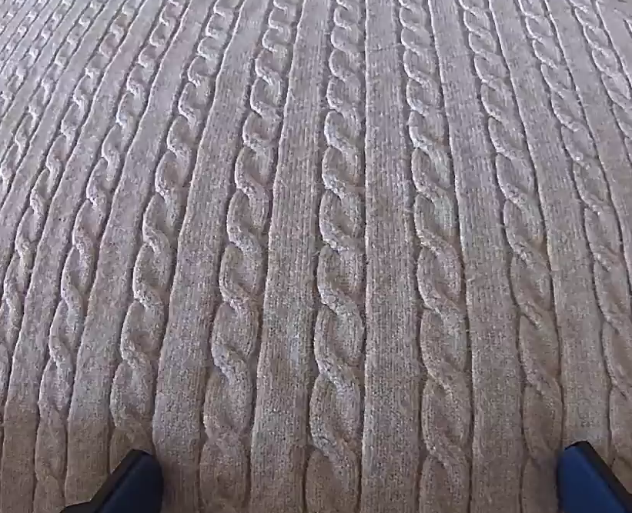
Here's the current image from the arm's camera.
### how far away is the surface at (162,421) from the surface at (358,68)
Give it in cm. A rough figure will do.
14 centimetres

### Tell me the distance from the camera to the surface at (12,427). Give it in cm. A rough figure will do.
11 centimetres

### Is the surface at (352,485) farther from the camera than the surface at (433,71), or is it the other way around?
the surface at (433,71)

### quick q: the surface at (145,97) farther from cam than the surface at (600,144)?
yes

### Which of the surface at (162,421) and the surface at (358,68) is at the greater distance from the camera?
the surface at (358,68)

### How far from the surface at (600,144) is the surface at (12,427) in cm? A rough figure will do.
21 centimetres

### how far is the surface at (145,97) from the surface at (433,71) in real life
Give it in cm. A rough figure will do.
11 centimetres

